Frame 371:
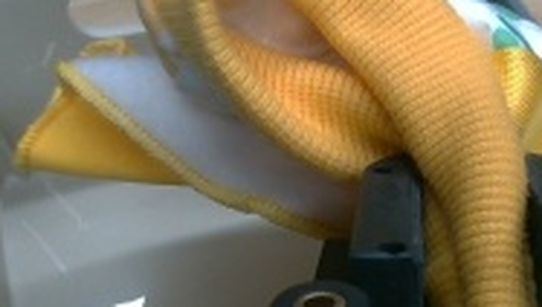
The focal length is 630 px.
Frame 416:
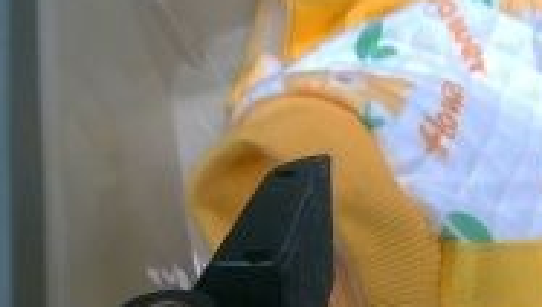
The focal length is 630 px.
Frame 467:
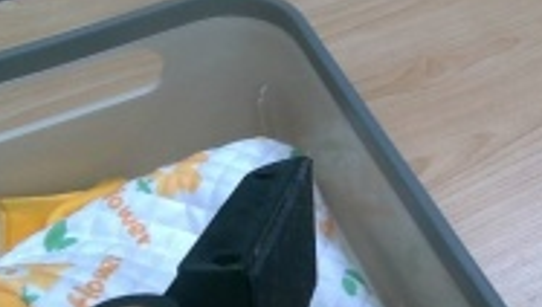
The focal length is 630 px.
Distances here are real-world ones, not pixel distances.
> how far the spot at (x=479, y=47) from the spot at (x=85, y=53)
8.5 in
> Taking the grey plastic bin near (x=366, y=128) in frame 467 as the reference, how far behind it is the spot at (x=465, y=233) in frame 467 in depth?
2.6 in
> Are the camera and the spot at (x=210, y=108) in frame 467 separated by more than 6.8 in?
yes
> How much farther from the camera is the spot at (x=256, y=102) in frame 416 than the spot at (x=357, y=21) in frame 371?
2.5 in
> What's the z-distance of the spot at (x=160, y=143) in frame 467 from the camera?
12.0 in
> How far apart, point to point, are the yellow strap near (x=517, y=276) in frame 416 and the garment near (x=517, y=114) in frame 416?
1.9 in
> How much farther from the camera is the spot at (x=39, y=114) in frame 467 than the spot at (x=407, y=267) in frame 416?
5.9 in
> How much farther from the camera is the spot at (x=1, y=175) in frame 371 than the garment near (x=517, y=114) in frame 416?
3.3 in
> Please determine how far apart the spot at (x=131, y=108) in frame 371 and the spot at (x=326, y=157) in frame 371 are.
1.4 in
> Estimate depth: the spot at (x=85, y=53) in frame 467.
10.3 in
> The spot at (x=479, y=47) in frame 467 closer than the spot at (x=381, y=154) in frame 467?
no
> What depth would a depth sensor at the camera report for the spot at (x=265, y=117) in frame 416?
6.0 in
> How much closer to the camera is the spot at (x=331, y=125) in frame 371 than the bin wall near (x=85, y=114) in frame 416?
2.1 in
